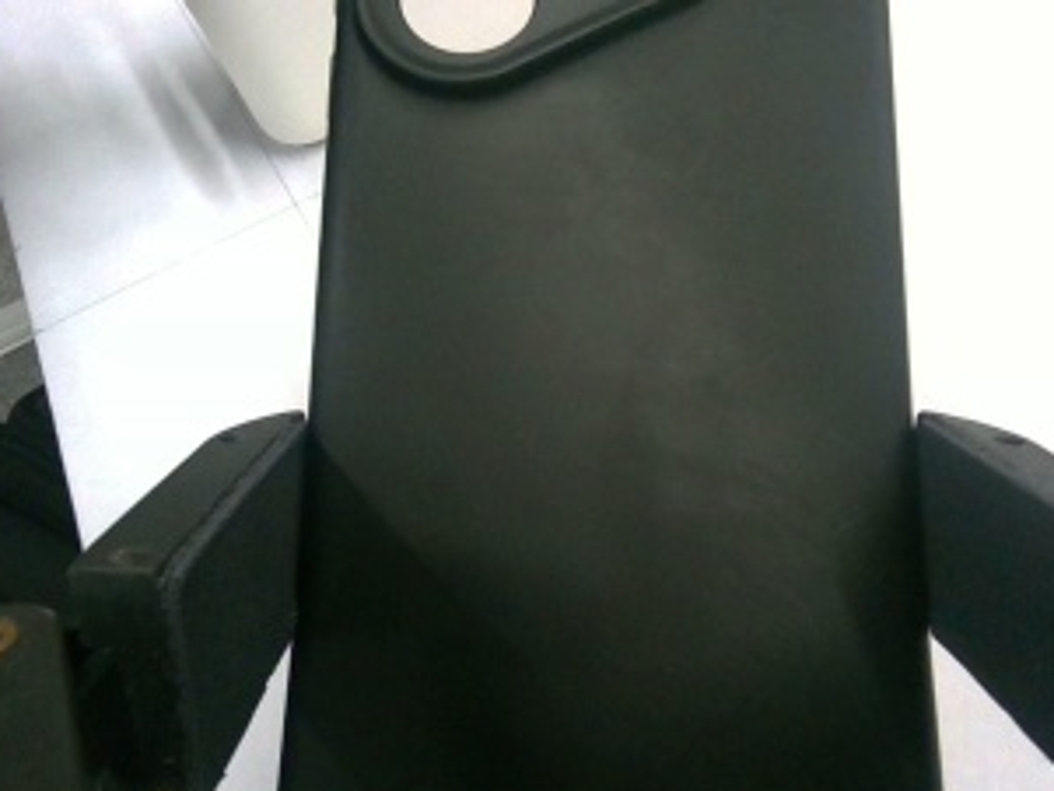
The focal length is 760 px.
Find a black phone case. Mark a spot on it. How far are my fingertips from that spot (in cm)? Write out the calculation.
Where the fingertips would meet: at (594, 463), depth ~ 11.2 cm
Black phone case: at (611, 649), depth ~ 7.8 cm
Ahead = object depth - fingertip depth = 7.8 - 11.2 = -3.4 cm
Right of the fingertips ~ -0.1 cm
Down from the fingertips ~ 1.7 cm
Straight-line distance = sqrt(ahead**2 + right**2 + down**2) = sqrt((-3.4)**2 + (-0.1)**2 + 1.7**2) = 3.8 cm
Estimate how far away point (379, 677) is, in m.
0.079
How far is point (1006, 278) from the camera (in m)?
0.237
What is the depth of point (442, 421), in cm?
8.1
